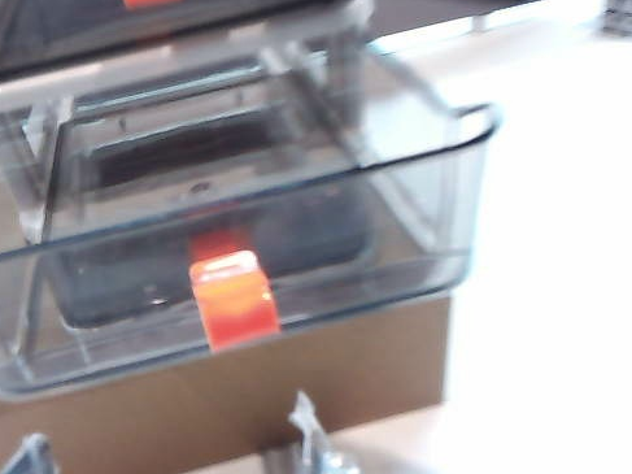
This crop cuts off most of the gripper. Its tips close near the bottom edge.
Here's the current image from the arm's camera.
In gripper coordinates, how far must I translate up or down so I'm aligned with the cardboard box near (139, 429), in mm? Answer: 122 millimetres down
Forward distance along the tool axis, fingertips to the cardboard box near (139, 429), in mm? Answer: about 117 millimetres
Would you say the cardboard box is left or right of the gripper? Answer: left
